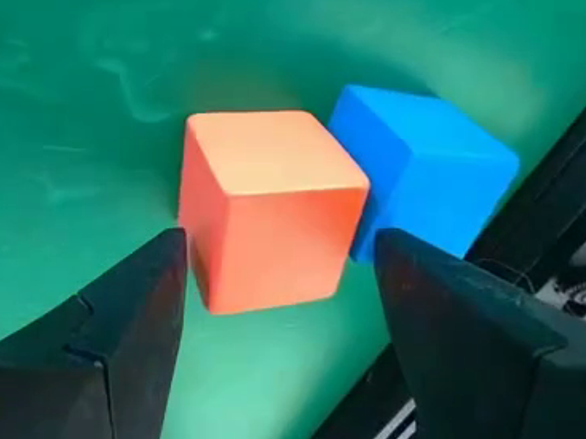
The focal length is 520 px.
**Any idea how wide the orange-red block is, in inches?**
1.5 in

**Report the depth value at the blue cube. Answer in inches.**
3.9 in

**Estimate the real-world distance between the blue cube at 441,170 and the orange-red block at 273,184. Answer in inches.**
1.3 in

